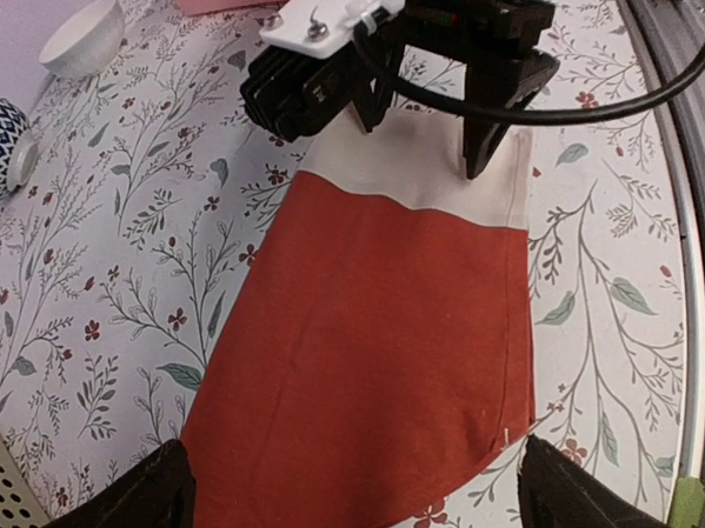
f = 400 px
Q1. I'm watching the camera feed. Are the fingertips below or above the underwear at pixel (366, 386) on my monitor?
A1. In the 2D image, the fingertips are below the underwear at pixel (366, 386).

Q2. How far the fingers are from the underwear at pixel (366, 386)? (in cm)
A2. Around 10.4 centimetres, I'd say.

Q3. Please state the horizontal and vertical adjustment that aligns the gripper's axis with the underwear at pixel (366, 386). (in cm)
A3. Move 0.5 centimetres right and 5.4 centimetres down.

